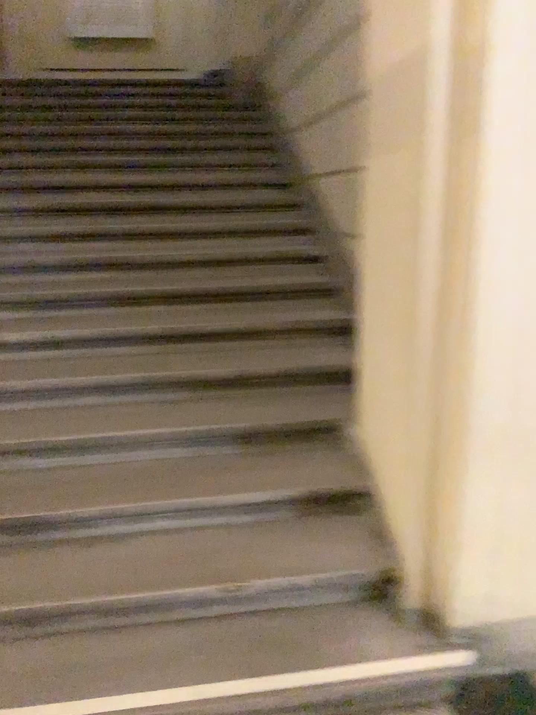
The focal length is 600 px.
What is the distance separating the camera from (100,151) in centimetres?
451

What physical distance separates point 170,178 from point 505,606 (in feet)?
11.1

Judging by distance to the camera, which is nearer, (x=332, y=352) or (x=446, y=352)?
(x=446, y=352)

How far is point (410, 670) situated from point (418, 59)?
166cm

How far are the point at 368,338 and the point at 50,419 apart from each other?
135cm

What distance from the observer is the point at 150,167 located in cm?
429

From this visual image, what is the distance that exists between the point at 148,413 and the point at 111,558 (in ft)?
2.13

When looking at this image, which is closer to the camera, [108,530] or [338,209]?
[108,530]

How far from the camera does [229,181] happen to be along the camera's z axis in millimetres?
4145

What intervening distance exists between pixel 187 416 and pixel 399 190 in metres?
1.29

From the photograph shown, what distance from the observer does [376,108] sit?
5.88 ft

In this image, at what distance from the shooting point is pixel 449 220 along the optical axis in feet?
5.11

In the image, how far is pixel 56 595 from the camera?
71.9 inches

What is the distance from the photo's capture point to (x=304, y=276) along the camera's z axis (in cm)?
323

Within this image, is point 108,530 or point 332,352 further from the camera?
point 332,352

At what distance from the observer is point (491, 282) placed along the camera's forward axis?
1532 millimetres

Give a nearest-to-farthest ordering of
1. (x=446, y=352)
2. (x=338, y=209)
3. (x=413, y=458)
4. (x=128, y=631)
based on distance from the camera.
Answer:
(x=446, y=352), (x=413, y=458), (x=128, y=631), (x=338, y=209)

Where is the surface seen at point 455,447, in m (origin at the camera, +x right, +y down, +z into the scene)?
(0.52, 0.25, 1.66)

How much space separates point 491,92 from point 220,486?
5.02 feet

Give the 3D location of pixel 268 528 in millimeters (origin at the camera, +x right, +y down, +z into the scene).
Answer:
(-4, 626, 2172)

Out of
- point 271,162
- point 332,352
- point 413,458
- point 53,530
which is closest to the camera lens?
point 413,458

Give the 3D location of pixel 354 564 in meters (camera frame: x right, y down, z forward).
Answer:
(0.28, 0.68, 1.94)

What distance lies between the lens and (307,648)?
177 centimetres
